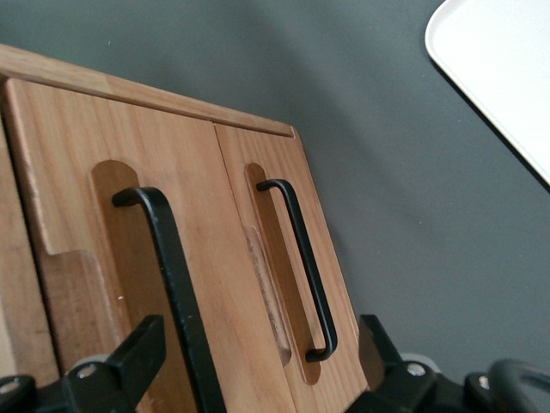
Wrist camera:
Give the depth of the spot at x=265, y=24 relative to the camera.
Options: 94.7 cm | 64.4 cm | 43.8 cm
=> 43.8 cm
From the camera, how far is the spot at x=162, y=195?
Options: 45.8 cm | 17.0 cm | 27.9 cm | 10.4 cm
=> 17.0 cm
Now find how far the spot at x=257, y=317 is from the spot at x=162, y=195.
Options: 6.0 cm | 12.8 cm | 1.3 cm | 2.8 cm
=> 12.8 cm
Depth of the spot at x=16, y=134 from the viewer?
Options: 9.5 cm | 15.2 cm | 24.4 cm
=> 15.2 cm
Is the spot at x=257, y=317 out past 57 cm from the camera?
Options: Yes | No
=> No
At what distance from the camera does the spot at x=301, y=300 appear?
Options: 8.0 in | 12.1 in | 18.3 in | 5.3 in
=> 12.1 in
